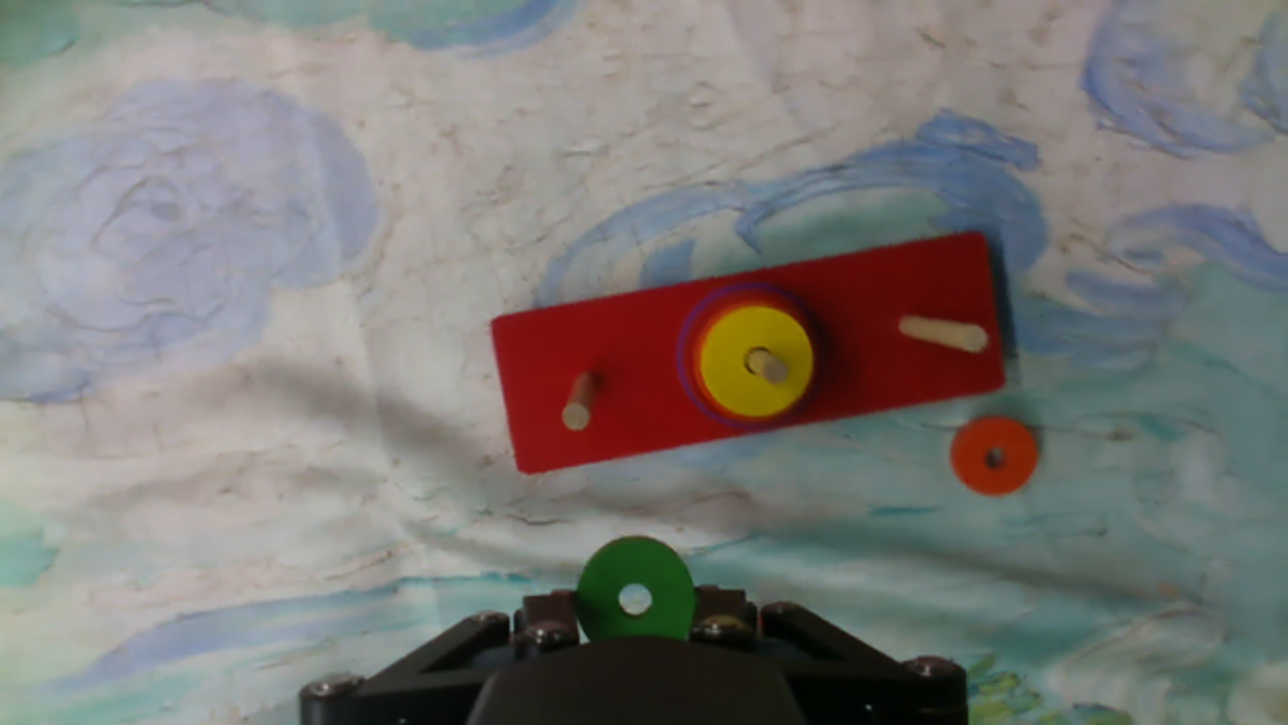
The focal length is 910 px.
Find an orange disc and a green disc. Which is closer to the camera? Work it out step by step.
Orange disc: at (995, 444), depth ~ 33.7 cm
Green disc: at (636, 562), depth ~ 16.8 cm
Depths: 16.8 < 33.7
Closer to the camera: green disc
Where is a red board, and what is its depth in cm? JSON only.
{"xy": [610, 335], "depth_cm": 32.6}
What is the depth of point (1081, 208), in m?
0.33
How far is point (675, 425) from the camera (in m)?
0.33
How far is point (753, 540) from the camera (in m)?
0.34
